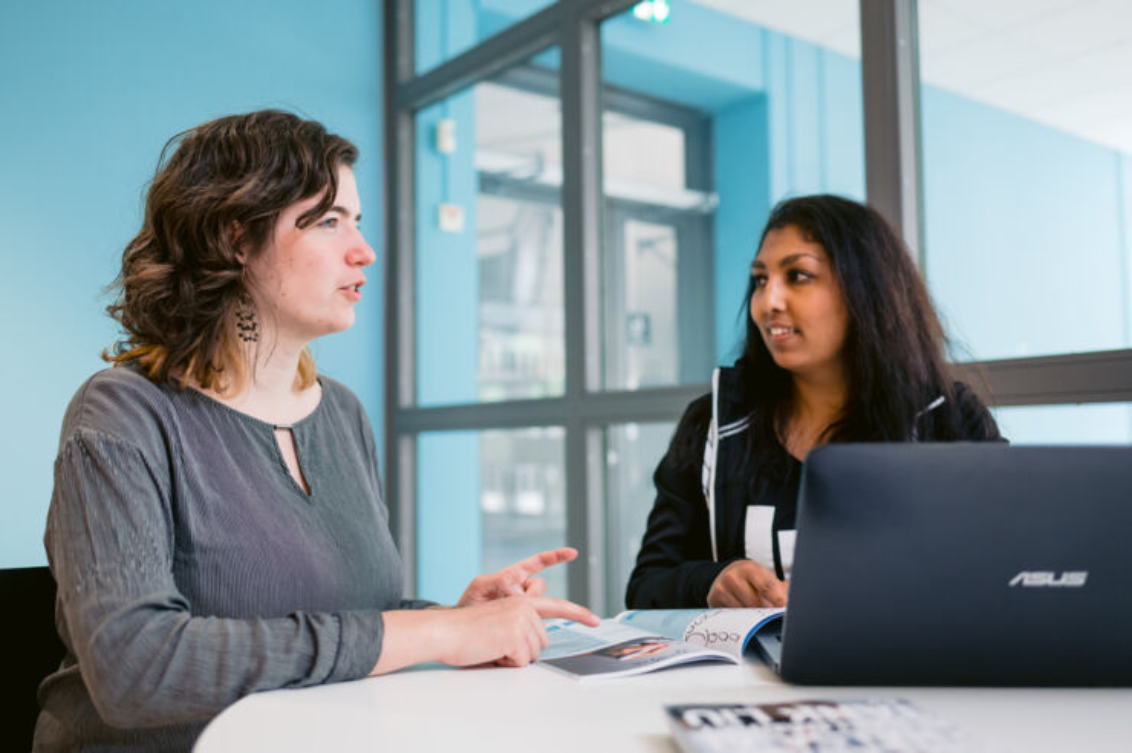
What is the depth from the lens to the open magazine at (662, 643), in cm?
104.2
